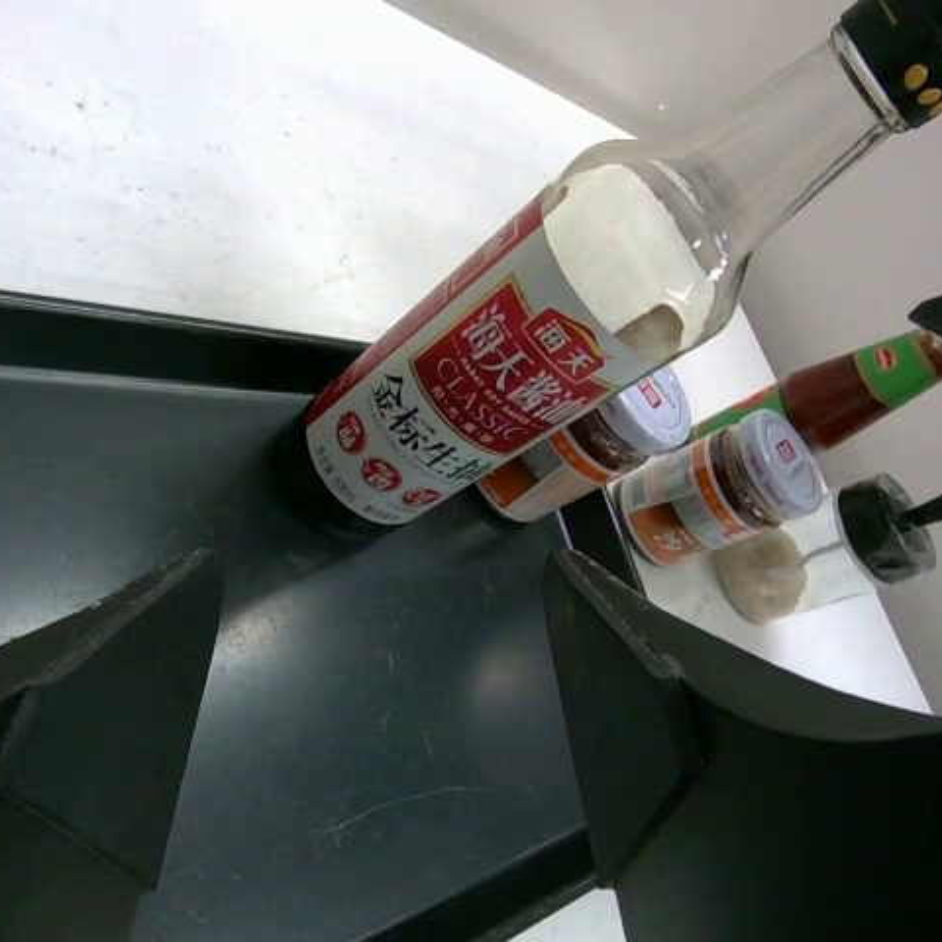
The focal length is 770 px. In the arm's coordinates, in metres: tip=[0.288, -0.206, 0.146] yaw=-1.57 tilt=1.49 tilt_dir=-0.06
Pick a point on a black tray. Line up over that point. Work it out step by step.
Black tray: at (18, 452)
Where the gripper would land: (128, 723)
Error right in the picture ~ -0.055 m
Error up in the picture ~ 0.079 m
Picture right, in the arm's axes = (cos(yaw), sin(yaw)) = (cos(-1.57), sin(-1.57)) = (0.001, -1.000)
Picture up, in the arm's axes = (-sin(yaw), cos(yaw)) = (1.000, 0.001)
Move = error right * picture right + error up * picture up = -0.055 * (0.001, -1.000) + 0.079 * (1.000, 0.001) = (0.079, 0.055) m
Goal = tip + move = (0.288, -0.206) + (0.079, 0.055) = (0.367, -0.151) m
Distance to move = sqrt(0.079**2 + 0.055**2) = 0.096 m
Lined up already (within 0.02 m)? 0.096 >= 0.02, so no
